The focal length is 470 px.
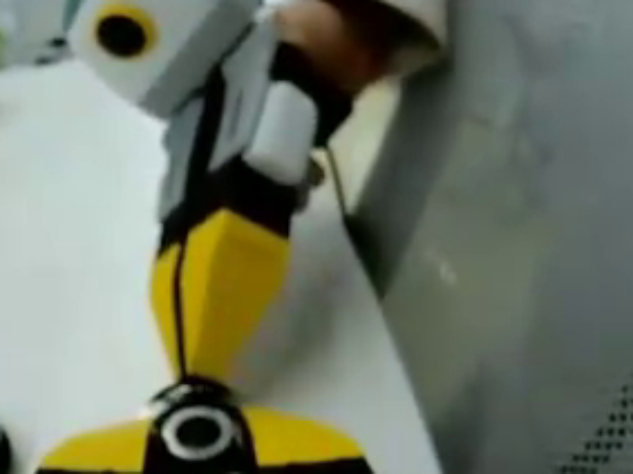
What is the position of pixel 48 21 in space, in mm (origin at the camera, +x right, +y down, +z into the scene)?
(-2715, -2293, 4035)

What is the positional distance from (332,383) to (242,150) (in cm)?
9.0

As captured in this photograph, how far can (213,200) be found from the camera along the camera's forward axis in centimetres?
14.9

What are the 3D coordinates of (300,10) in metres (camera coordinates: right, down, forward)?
(-0.003, -0.113, 0.221)

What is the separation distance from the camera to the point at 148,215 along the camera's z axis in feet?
0.967

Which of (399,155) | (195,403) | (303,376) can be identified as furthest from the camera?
(399,155)

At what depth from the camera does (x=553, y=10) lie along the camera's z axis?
0.601 feet

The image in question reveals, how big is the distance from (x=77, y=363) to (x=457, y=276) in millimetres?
169

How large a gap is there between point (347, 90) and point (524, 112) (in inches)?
3.56

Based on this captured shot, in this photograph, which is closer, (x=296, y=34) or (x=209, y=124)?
(x=209, y=124)

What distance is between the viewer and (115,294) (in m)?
0.215

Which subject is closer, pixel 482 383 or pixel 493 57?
pixel 482 383

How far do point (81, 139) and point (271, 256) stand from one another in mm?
430

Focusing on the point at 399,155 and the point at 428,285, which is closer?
the point at 428,285

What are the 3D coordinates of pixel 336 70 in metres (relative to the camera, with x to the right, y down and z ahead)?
(0.012, -0.081, 0.225)

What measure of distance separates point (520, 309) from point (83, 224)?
0.258 metres

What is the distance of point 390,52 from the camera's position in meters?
0.245

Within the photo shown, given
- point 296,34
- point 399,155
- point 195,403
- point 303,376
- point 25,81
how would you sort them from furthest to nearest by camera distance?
point 25,81
point 399,155
point 296,34
point 303,376
point 195,403

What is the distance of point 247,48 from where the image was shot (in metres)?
0.175

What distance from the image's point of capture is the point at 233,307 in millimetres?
142

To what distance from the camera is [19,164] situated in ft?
1.335

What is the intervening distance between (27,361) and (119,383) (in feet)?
0.146

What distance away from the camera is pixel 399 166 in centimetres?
26.9
